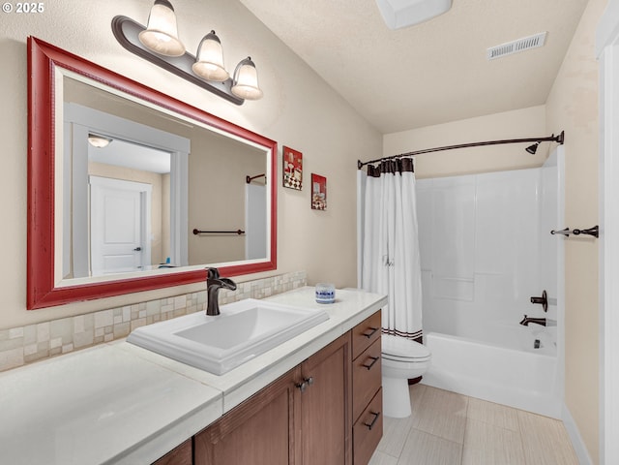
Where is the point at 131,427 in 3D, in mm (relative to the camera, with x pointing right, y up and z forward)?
(-336, -367, 570)

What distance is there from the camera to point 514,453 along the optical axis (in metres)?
1.70

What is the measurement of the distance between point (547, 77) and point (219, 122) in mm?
2535

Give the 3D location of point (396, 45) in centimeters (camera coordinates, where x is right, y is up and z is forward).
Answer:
(56, 121, 196)

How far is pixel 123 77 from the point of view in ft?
3.59

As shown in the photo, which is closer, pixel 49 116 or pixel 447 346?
pixel 49 116

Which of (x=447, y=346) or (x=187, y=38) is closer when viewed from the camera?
(x=187, y=38)

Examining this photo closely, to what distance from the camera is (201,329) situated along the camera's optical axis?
1163mm

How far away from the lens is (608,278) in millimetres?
1302

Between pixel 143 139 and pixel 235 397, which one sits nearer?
pixel 235 397

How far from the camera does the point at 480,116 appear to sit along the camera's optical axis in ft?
10.2

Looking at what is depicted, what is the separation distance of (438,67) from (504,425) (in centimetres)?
249

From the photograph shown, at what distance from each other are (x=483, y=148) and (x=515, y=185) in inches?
19.8

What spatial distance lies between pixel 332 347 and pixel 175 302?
0.67m

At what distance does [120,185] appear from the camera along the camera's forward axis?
111cm

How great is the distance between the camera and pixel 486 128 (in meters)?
3.07

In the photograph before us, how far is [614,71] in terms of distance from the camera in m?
1.28

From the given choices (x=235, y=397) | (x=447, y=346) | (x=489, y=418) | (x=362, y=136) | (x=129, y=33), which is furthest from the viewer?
(x=362, y=136)

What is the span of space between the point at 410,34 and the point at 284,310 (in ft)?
5.88

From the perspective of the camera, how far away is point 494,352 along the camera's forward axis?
7.42 feet

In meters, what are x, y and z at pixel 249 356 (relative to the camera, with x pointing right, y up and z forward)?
(-0.17, -0.36, 0.87)

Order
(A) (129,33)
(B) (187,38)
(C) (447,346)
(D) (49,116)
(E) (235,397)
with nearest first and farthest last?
1. (E) (235,397)
2. (D) (49,116)
3. (A) (129,33)
4. (B) (187,38)
5. (C) (447,346)

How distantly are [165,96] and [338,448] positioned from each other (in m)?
1.62
